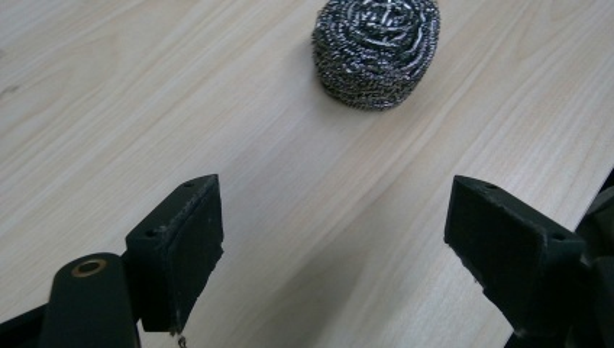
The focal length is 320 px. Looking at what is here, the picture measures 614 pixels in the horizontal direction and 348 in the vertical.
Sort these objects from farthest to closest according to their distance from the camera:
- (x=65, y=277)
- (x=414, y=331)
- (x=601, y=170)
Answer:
(x=601, y=170), (x=414, y=331), (x=65, y=277)

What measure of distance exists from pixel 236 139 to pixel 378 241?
86 mm

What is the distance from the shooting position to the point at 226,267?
14.3 cm

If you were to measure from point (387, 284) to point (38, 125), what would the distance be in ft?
0.637

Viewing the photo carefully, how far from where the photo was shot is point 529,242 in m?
0.068

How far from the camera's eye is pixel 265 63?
0.176 m

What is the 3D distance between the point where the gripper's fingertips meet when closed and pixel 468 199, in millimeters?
44

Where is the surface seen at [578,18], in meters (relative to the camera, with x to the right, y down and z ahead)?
(0.163, -0.094, 0.188)

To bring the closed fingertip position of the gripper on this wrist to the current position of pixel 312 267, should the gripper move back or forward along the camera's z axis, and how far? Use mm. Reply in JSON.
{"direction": "forward", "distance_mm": 29}

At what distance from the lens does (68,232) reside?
0.483ft

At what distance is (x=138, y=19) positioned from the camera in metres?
0.186

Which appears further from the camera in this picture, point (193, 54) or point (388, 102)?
point (193, 54)

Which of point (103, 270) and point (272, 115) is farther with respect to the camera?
point (272, 115)

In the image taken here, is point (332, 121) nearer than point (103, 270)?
No

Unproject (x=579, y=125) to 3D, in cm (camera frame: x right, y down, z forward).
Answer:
(14.4, -2.6, 16.4)

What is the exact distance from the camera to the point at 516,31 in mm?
185

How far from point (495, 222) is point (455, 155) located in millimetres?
89

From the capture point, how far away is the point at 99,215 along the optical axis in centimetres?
15.0

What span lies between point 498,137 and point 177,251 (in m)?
0.163

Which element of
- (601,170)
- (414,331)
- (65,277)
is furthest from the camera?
(601,170)

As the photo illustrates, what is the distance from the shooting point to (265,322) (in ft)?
0.445

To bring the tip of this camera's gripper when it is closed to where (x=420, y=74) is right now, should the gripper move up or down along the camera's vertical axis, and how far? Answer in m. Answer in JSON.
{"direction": "up", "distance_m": 0.053}

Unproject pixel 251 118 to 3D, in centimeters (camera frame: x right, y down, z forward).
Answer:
(-2.9, -2.9, 16.6)

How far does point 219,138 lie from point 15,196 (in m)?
0.102

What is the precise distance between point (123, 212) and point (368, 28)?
141mm

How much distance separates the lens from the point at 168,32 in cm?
18.3

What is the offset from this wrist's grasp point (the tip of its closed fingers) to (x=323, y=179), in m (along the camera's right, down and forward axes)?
(-0.001, -0.005, 0.042)
